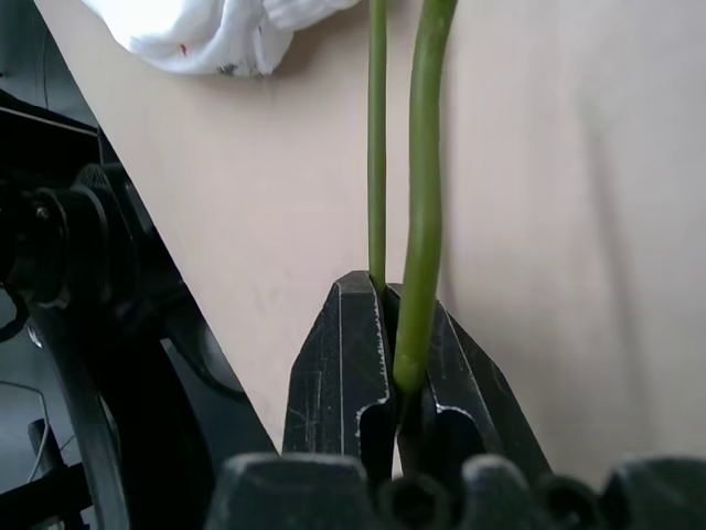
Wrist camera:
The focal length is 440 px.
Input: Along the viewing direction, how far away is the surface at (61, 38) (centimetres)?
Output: 22 cm.
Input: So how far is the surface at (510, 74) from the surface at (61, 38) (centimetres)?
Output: 23 cm.
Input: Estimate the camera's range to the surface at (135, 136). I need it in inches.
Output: 7 in.
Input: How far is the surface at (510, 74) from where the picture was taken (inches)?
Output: 4 in.
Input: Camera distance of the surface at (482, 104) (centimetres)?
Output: 10 cm.
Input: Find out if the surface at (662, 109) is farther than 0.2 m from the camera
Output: No.
